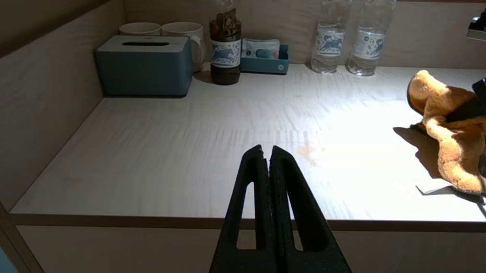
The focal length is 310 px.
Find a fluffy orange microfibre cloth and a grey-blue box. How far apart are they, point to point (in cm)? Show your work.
Fluffy orange microfibre cloth: at (464, 136), depth ≈ 40.9 cm
Grey-blue box: at (145, 68), depth ≈ 56.9 cm
Offset in the image plane ≈ 49.1 cm
Depth offset = 56.9 − 40.9 = 16.0 cm
Total distance = √(offset in the image plane² + depth offset²) = √(49.1² + 16.0²) = 51.6 cm
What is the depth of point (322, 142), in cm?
49.7
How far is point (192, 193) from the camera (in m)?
0.40
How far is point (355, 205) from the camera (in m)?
0.38
